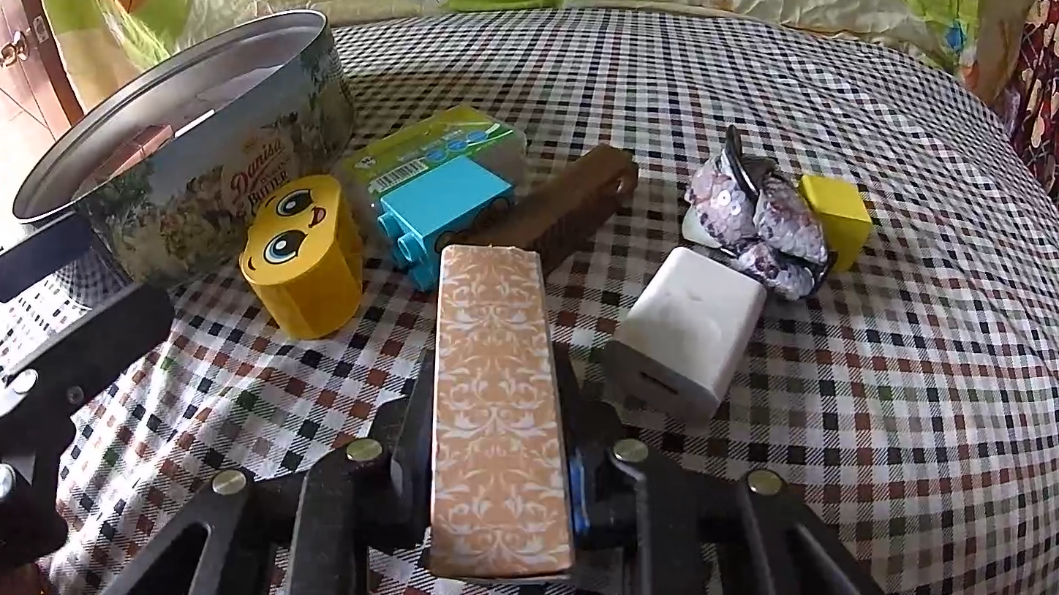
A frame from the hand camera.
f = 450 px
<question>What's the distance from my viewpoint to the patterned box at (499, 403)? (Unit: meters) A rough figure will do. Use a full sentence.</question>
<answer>The camera sees the patterned box at (499, 403) at a depth of 0.09 meters.</answer>
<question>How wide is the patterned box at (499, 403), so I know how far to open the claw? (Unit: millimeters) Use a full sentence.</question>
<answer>The physical width of the patterned box at (499, 403) comes out to 25 millimeters.</answer>
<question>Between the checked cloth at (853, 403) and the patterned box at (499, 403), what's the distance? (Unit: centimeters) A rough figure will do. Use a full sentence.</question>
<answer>The checked cloth at (853, 403) and the patterned box at (499, 403) sit about 12 centimeters from each other.</answer>
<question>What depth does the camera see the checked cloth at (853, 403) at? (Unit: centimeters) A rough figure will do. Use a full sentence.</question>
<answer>The checked cloth at (853, 403) is at a depth of 11 centimeters.</answer>
